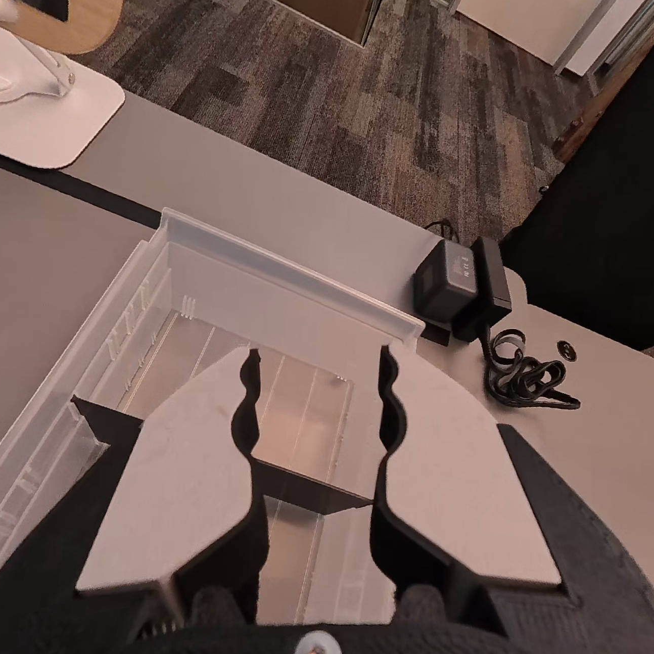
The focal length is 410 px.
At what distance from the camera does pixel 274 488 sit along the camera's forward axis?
0.287 m

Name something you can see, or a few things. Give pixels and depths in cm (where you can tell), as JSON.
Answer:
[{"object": "black power adapter", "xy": [458, 288], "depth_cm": 43.6}, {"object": "clear plastic bin", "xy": [290, 267]}, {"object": "coiled cord", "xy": [526, 377]}]

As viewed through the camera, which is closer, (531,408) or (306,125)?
(531,408)

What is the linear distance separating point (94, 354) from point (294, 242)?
0.271m

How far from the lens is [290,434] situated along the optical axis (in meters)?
0.345

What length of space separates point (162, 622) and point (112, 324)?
9.16 inches

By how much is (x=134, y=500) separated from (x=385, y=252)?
47.3cm

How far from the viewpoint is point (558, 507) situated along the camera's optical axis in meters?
0.071

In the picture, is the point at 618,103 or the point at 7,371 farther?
the point at 618,103

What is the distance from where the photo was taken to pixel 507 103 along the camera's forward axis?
2815mm

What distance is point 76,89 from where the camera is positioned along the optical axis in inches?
18.37

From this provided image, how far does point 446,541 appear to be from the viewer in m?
0.064

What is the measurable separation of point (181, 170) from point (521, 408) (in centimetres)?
46.7

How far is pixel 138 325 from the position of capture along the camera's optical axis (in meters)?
0.295

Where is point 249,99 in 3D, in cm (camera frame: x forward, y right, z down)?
(184.3, -32.6, -93.5)

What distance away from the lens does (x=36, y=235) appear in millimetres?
362

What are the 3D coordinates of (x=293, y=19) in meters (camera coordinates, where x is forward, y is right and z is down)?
(2.358, -0.179, -1.583)

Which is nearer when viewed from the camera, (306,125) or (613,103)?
(613,103)
